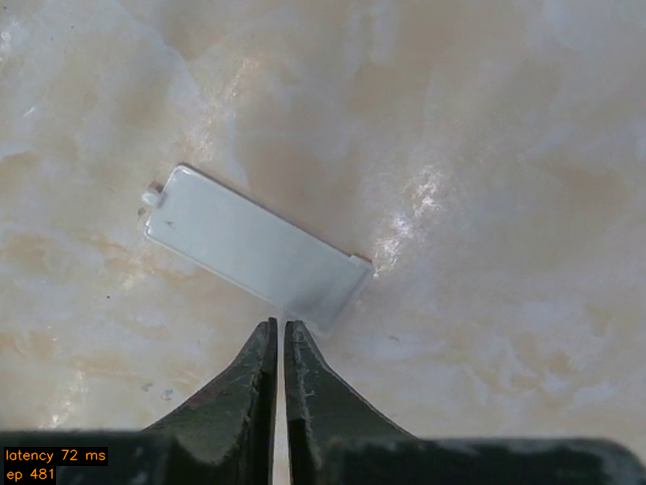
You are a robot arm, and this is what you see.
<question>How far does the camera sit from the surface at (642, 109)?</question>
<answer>Roughly 138 millimetres.</answer>
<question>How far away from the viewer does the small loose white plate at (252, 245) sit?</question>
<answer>148 millimetres or so.</answer>
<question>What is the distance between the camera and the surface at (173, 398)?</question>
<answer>Its depth is about 166 millimetres.</answer>
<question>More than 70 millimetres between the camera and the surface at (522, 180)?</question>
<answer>yes</answer>
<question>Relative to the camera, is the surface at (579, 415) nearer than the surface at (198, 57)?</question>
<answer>no</answer>
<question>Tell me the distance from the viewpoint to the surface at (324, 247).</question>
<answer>It's 149 millimetres away.</answer>
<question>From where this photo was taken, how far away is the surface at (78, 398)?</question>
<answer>Close to 165 millimetres.</answer>
